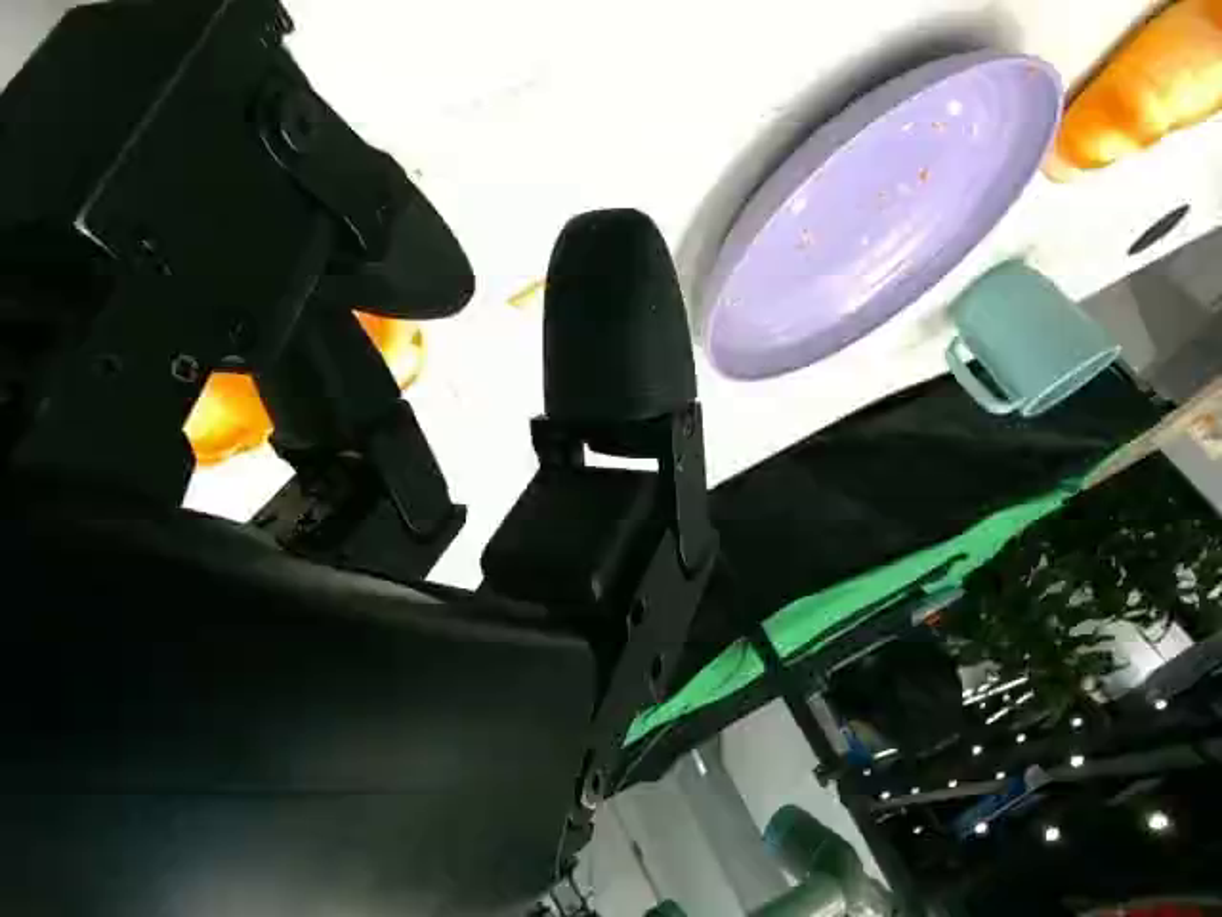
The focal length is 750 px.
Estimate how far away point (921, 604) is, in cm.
146.3
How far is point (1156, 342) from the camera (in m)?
1.985
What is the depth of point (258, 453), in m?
0.296
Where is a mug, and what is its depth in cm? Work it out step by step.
Location: (1037, 348)
Edges: (968, 391), (1068, 299)
Span in pixels = sqrt((1068 - 968)^2 + (391 - 299)^2) = 136 px
True span ≈ 9.1 cm
Distance = focal length * true span / span in pixels = 750 * 9.1 / 136 = 50.2 cm
